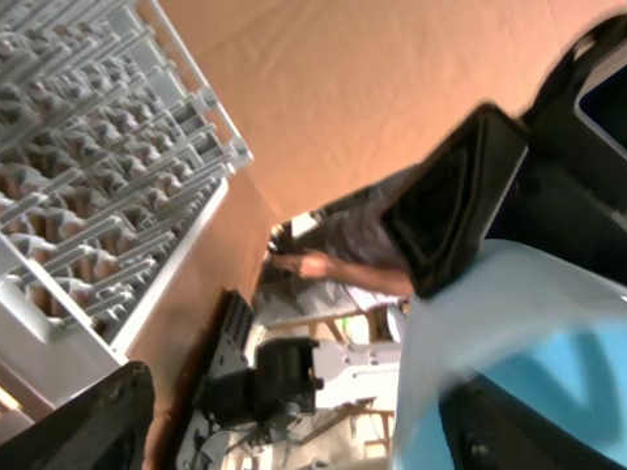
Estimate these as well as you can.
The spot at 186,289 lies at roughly 59.1 cm from the camera.
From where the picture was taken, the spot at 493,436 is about 7.6 cm away.
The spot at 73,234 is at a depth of 43.6 cm.
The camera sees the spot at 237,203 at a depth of 84.4 cm.
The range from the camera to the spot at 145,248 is 48.2 cm.
